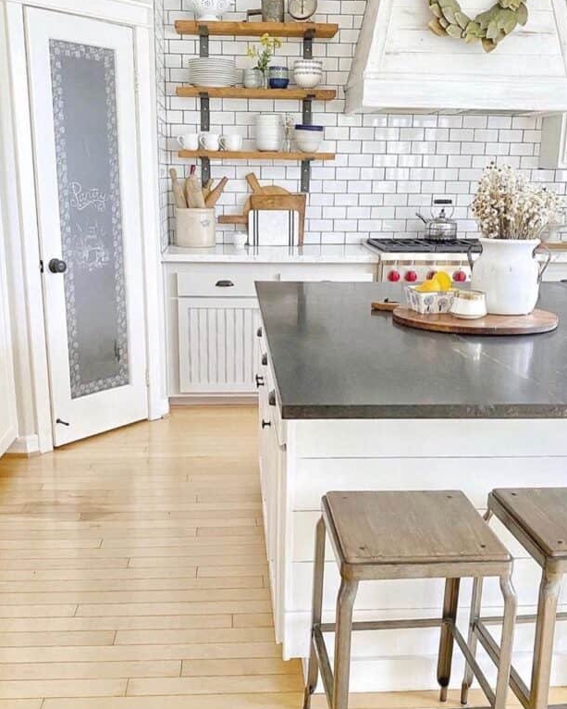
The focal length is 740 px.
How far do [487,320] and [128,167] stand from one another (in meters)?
2.34

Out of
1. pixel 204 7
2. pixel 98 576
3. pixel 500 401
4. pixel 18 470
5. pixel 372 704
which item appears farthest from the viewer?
pixel 204 7

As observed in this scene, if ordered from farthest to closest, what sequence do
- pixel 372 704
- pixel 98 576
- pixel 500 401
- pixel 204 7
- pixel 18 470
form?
pixel 204 7 → pixel 18 470 → pixel 98 576 → pixel 372 704 → pixel 500 401

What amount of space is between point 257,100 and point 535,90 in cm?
171

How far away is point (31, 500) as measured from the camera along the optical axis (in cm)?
329

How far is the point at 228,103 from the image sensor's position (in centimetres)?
475

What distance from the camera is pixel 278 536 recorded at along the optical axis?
2119mm

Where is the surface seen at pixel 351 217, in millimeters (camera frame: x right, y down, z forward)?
(457, -911, 4989)

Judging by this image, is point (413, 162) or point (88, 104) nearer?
point (88, 104)

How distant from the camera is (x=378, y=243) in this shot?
460 centimetres

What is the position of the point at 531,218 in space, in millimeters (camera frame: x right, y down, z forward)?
(769, -420, 2317)

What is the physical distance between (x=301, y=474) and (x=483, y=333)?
2.58ft

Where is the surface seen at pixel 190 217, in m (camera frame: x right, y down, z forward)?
(-0.57, -0.84, 4.59)

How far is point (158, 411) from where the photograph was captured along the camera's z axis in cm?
439

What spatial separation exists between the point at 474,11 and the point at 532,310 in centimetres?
206

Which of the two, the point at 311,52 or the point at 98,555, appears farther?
the point at 311,52

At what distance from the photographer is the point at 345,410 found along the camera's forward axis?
1.64 metres

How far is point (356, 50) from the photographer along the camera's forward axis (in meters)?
4.58

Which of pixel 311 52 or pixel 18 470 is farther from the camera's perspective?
pixel 311 52

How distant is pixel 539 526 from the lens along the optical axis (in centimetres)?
166

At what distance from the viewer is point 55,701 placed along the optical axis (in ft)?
6.69

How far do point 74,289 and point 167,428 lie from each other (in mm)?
951

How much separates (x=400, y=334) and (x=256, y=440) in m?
1.86
